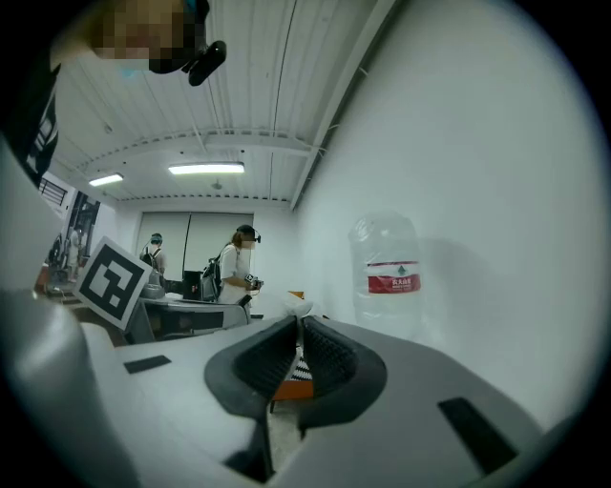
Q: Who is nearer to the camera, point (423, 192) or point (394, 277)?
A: point (394, 277)
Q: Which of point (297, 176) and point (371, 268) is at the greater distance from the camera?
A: point (297, 176)
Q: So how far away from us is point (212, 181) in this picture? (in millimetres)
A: 2521 millimetres
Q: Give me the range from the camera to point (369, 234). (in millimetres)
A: 476 millimetres
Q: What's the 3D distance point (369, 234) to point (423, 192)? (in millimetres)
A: 361 millimetres
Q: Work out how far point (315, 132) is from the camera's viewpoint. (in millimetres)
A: 1601 millimetres
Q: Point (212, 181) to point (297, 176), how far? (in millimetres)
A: 1752 millimetres
